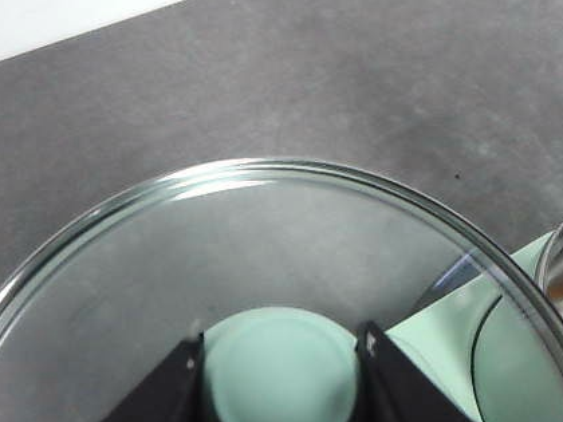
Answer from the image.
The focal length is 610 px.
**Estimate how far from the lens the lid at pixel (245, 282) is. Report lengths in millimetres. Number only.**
178

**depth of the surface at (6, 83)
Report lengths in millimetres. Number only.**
500

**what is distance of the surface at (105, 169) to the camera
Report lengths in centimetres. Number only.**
46.2

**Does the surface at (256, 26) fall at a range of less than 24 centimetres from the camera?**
No.

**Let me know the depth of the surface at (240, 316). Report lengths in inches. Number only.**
4.4

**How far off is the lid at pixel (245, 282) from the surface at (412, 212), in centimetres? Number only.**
5.2

